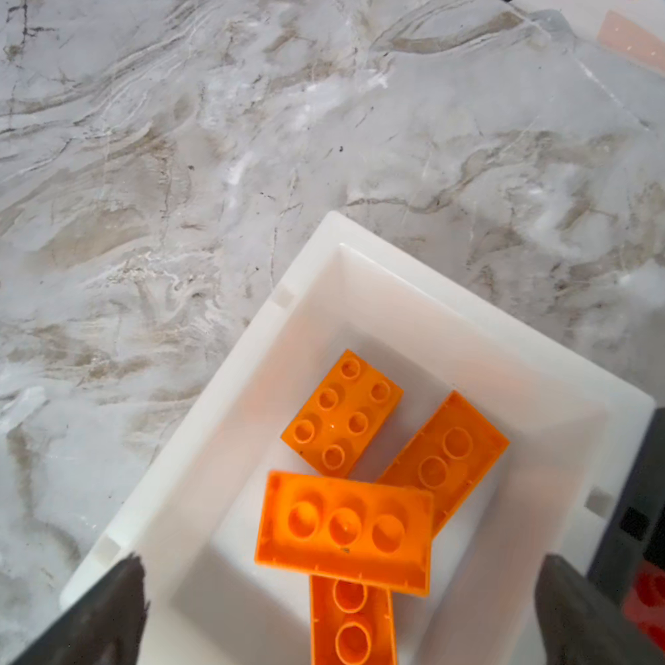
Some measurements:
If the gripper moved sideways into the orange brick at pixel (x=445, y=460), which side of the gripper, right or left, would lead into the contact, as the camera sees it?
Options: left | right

right

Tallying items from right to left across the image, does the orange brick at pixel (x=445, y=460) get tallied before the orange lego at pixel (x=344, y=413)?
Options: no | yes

yes

